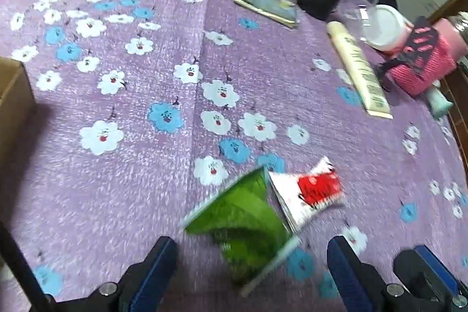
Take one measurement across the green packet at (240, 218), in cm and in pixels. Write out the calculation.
Actual span ≈ 4.1 cm
Endpoints: (218, 192), (274, 258)
Apparent span = √((274 - 218)² + (258 - 192)²) = 87 px
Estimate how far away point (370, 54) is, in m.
0.319
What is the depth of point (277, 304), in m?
0.129
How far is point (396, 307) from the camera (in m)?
0.062
